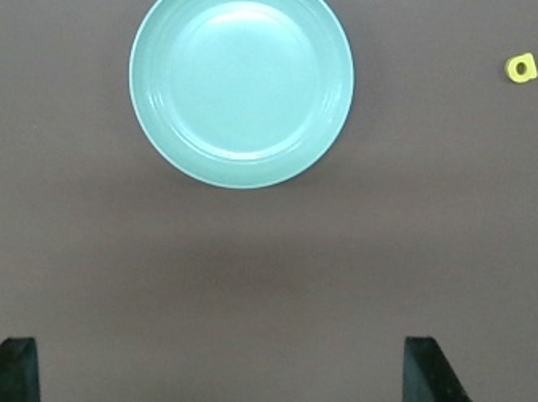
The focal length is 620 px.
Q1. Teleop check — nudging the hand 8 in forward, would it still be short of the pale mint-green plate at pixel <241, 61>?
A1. yes

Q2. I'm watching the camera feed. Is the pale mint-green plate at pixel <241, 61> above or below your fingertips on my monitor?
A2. above

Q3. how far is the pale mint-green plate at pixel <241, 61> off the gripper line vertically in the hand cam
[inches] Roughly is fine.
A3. up: 3

